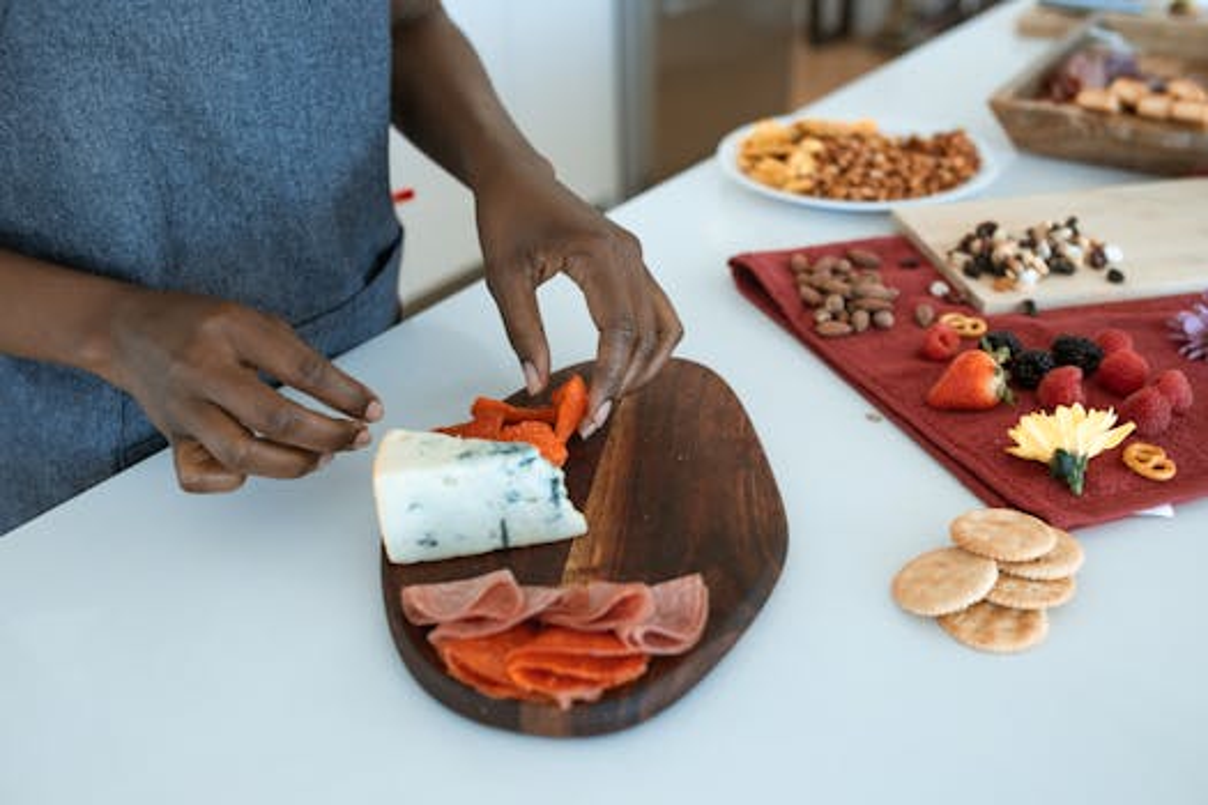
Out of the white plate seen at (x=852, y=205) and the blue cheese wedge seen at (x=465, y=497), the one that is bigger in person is the white plate.
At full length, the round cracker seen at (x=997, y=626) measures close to 6 cm.
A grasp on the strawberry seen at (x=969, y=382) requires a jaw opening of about 4 cm.
